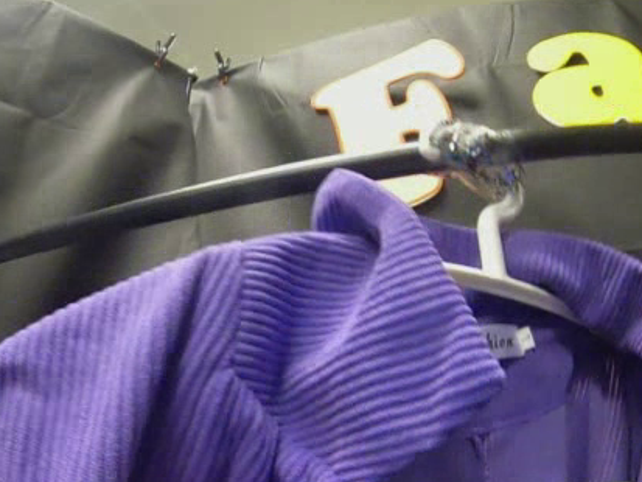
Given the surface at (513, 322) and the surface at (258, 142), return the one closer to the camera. surface at (513, 322)
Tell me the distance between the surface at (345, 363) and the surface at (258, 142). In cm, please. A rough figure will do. 77
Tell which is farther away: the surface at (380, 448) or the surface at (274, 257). surface at (274, 257)
